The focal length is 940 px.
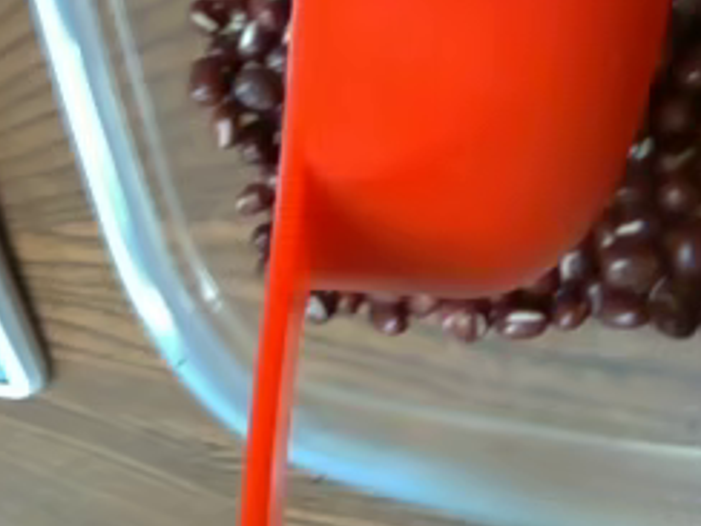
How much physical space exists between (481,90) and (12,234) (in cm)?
27.5

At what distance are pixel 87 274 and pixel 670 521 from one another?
19.5 centimetres

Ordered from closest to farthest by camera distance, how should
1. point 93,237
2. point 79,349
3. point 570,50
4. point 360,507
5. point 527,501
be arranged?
point 570,50 < point 527,501 < point 360,507 < point 93,237 < point 79,349

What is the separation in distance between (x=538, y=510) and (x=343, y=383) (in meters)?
0.058

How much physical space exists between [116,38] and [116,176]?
0.071ft

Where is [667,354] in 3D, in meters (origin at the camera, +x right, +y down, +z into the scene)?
(0.059, 0.017, 0.180)

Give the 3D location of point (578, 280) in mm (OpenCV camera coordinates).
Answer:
(33, 3, 139)

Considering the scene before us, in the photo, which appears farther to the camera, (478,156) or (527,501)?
(527,501)

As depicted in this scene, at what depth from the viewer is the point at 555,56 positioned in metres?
0.091

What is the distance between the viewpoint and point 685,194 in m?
0.131

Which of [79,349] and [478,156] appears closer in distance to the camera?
[478,156]

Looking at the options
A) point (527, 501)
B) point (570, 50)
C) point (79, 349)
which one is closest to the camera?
point (570, 50)

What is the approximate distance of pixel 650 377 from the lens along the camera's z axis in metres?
0.184

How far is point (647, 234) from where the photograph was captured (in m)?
0.133

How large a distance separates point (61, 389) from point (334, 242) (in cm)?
27.7

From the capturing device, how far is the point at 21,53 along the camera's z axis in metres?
0.287

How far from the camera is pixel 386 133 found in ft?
0.299

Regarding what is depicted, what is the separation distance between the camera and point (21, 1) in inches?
10.91

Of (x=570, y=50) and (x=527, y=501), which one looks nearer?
(x=570, y=50)

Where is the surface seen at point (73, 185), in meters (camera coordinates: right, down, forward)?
(-0.090, -0.025, 0.294)

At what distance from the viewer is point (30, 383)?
0.335 metres

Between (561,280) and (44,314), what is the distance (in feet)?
0.792

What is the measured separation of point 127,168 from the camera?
0.148 meters
